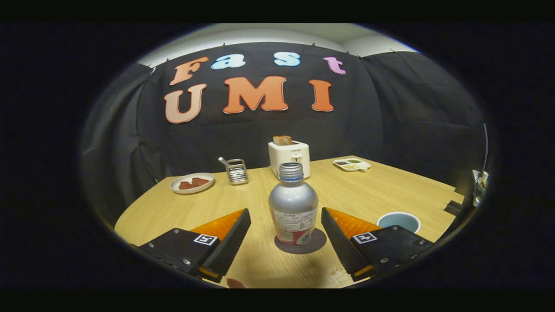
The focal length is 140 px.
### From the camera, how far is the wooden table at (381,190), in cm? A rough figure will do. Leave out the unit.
32

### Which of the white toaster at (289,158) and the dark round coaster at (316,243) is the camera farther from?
white toaster

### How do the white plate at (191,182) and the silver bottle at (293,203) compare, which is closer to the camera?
silver bottle

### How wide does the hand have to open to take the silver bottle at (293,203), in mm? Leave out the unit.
59

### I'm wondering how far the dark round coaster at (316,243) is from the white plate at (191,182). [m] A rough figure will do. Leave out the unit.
0.50

